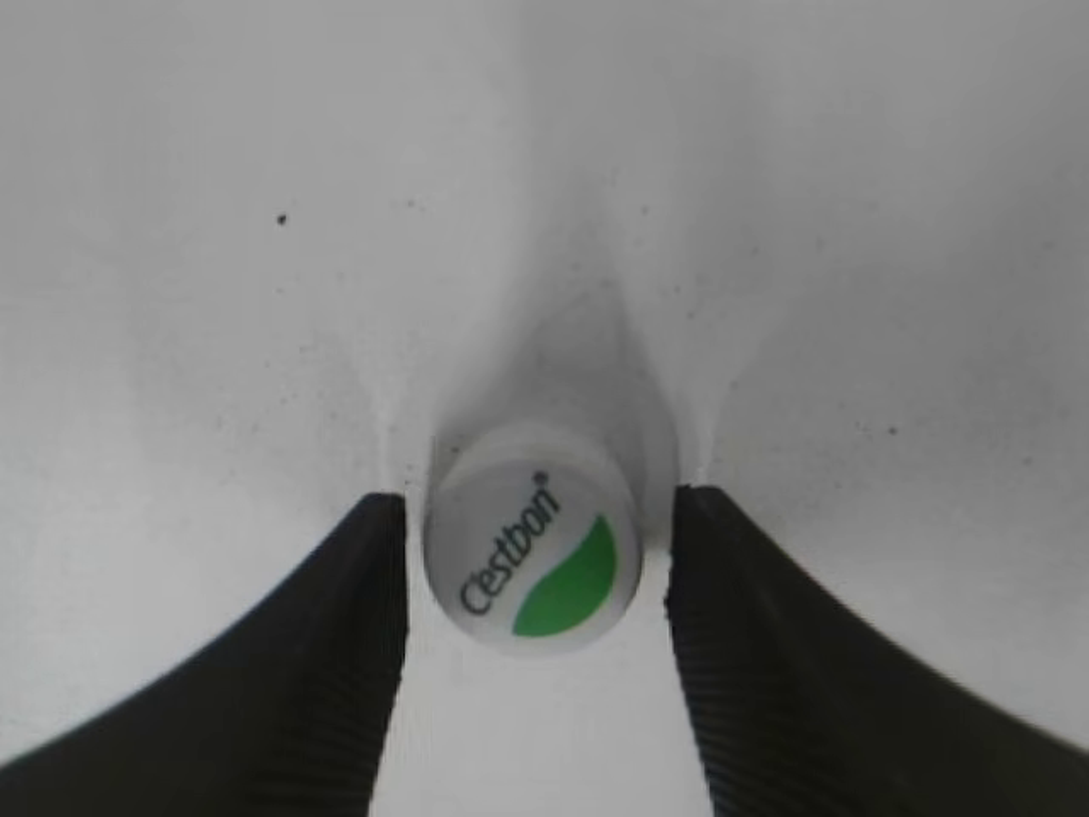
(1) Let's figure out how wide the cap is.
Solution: ~1.1 inches
